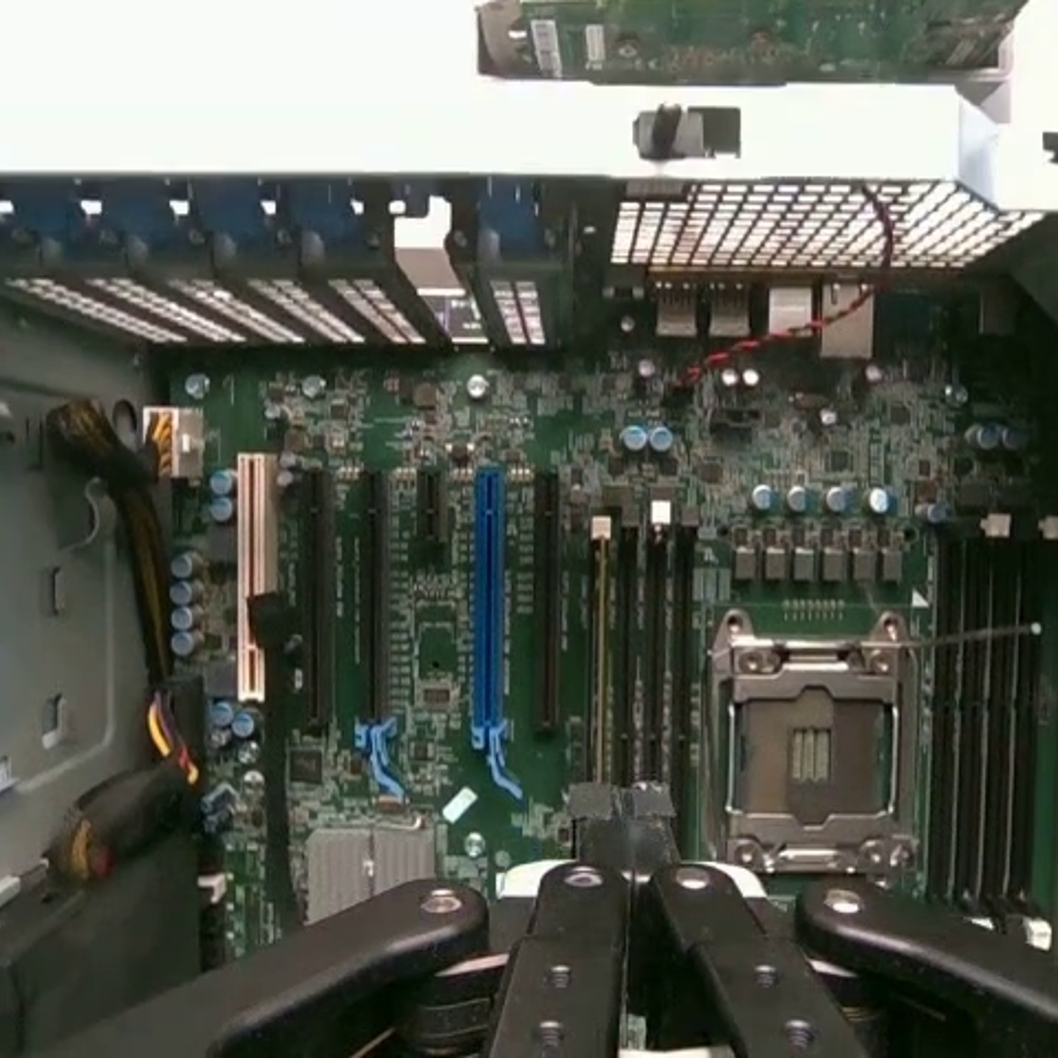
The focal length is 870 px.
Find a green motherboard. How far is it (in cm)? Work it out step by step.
Position in the image: (704, 42)
Edges: (483, 41), (1003, 41)
Size in the image = 1003 - 483 = 520 px
Real size ≈ 16.3 cm
Depth = focal length × real size / size in the image = 870 × 16.3 / 520 = 27.3 cm
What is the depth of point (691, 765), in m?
0.319
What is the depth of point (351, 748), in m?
0.320
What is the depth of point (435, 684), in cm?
31.9
